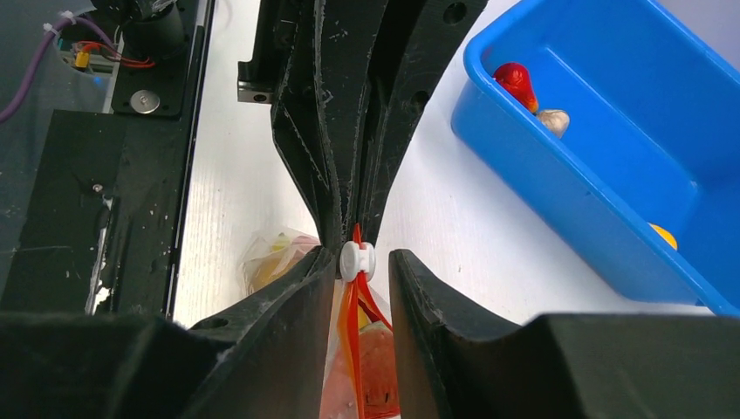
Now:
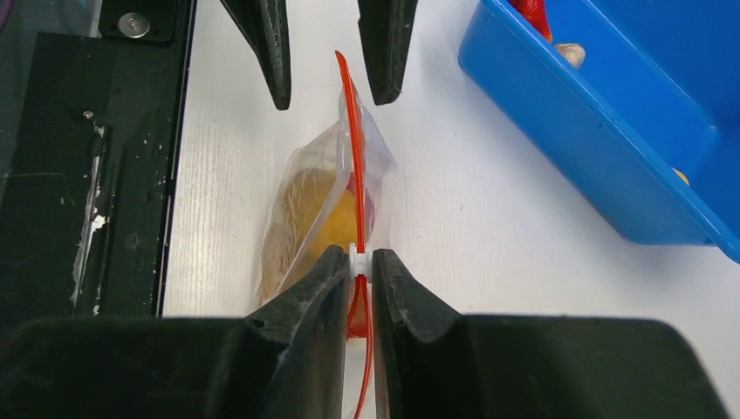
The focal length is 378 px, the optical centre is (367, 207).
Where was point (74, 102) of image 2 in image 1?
[84, 176]
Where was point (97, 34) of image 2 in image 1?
[109, 110]
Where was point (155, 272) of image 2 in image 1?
hidden
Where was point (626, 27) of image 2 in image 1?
[605, 91]
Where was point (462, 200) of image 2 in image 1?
[459, 261]
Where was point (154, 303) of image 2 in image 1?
hidden
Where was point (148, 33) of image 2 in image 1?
[158, 109]
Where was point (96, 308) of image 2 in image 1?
hidden
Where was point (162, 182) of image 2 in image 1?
[167, 252]
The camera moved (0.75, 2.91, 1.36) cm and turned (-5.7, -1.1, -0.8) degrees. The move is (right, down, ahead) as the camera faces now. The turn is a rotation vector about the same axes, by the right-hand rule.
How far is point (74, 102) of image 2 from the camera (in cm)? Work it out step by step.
Same point in image 1: (84, 176)
Lens distortion: small
Corrected for the turn = (84, 176) rotated by (5.7, 1.1, 0.8) degrees = (92, 134)
Parallax in y = 134 - 102 = 32 px
Pixels from centre = 134 - 207 = -73 px
Depth = (focal length · move down - pixels from centre · move ahead) / parallax = (378 · 2.91 - (-73) · 1.36) / 32 = (1099.98 - (-99.28)) / 32 = 1199.26 / 32 = 37.5 cm
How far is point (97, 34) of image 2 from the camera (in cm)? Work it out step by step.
Same point in image 1: (109, 110)
Lens distortion: small
Corrected for the turn = (109, 110) rotated by (5.7, 1.1, 0.8) degrees = (113, 67)
Parallax in y = 67 - 34 = 33 px
Pixels from centre = 67 - 207 = -140 px
Depth = (focal length · move down - pixels from centre · move ahead) / parallax = (378 · 2.91 - (-140) · 1.36) / 33 = (1099.98 - (-190.4)) / 33 = 1290.38 / 33 = 39.1 cm
